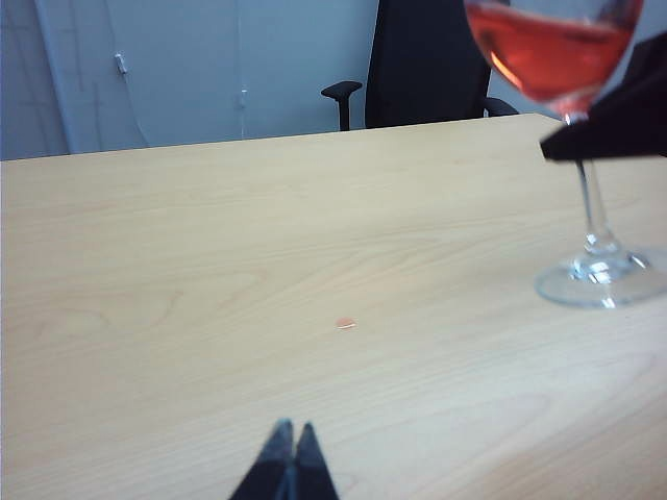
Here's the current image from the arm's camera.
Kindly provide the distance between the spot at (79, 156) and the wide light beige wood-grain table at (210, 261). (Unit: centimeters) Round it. about 34 centimeters
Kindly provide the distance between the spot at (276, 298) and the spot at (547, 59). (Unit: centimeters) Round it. about 25 centimeters
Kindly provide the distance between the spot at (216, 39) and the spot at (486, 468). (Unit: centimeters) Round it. about 180 centimeters
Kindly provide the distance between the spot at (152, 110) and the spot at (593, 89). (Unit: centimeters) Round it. about 179 centimeters
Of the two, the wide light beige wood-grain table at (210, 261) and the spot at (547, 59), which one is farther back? the wide light beige wood-grain table at (210, 261)
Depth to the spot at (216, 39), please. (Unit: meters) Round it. about 1.72 meters
